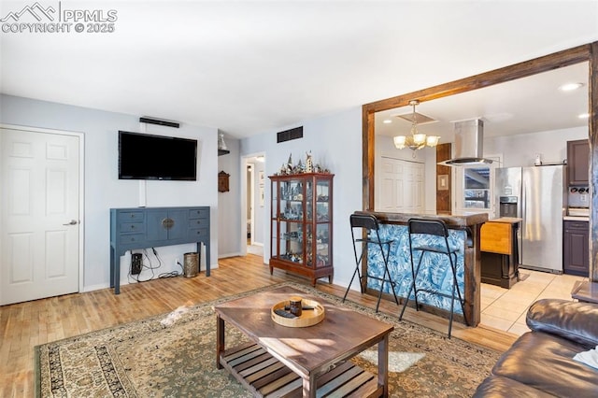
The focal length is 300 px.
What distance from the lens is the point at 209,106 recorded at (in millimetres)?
3945

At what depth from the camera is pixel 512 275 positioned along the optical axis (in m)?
4.12

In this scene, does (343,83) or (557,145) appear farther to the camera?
(557,145)

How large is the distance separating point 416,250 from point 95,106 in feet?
14.4

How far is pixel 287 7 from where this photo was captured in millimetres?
1854

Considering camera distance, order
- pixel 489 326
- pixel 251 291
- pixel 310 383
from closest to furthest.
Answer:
pixel 310 383 < pixel 489 326 < pixel 251 291

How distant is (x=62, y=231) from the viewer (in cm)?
377

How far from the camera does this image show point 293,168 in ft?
15.3

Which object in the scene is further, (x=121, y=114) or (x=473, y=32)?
(x=121, y=114)

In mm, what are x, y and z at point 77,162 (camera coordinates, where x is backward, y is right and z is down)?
(-3867, -2878, -479)

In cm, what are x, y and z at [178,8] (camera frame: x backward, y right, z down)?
(-187, -75, -119)

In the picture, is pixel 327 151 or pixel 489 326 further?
pixel 327 151

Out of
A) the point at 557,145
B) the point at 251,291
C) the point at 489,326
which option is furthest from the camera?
the point at 557,145

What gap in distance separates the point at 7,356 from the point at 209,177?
3.29 m

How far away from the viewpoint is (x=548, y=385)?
4.21 ft

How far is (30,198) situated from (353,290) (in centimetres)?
415

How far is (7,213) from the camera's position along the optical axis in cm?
341

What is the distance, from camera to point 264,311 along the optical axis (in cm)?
209

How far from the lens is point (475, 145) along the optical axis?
4477mm

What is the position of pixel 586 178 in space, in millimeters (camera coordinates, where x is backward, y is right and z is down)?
(-4785, 4611, -322)

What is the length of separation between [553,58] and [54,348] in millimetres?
4739

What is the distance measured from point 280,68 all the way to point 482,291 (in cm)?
373

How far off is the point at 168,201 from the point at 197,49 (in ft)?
9.29
